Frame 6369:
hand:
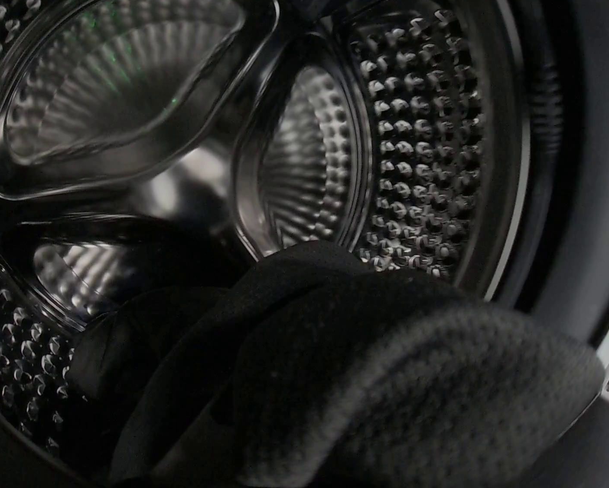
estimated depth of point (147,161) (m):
0.160
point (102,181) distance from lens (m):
0.148
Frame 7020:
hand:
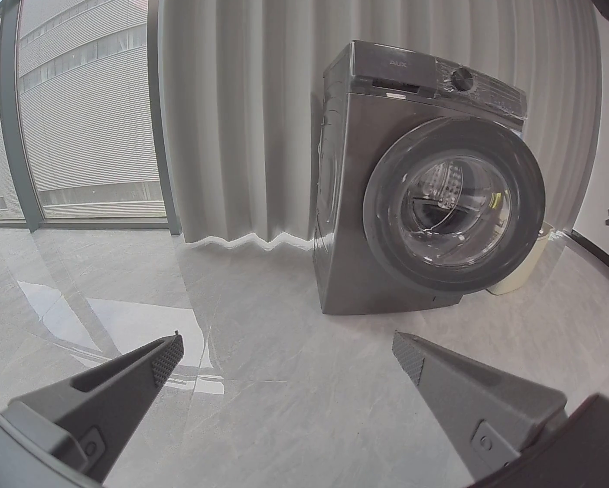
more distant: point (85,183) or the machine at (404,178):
point (85,183)
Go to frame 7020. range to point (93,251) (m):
0.983
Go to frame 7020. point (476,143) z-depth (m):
0.501
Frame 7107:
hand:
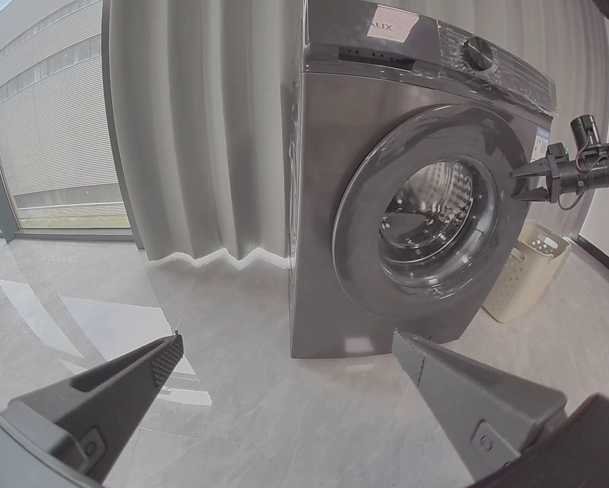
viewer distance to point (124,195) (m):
0.848
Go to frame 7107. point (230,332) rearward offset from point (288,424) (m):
0.221
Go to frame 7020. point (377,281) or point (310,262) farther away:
point (310,262)
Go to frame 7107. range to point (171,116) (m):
0.648
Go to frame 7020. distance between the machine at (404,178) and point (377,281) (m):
0.338
